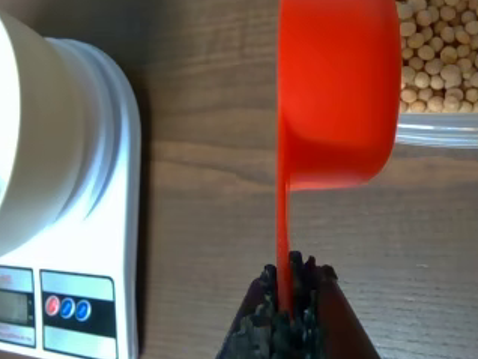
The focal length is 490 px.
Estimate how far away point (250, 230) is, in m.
0.292
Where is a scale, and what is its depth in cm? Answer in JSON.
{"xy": [51, 308], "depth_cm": 32.6}
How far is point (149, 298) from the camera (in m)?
0.316
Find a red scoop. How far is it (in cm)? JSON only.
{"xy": [338, 42], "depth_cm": 10.1}
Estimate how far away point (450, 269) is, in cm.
24.3
